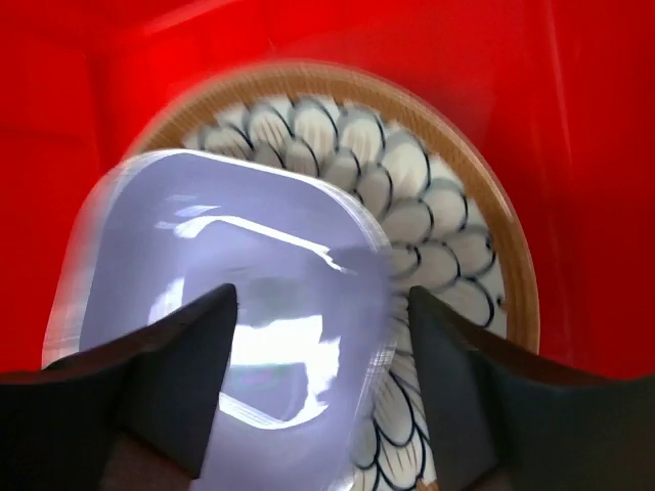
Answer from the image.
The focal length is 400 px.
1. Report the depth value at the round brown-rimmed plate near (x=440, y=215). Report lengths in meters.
0.158 meters
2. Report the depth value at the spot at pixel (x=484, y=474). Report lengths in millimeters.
73 millimeters
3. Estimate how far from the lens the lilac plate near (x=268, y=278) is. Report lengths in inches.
7.3 inches
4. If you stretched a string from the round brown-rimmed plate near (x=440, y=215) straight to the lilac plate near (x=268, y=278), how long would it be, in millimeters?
82 millimeters
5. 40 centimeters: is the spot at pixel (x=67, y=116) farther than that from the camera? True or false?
false
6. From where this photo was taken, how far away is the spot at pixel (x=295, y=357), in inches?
7.3 inches
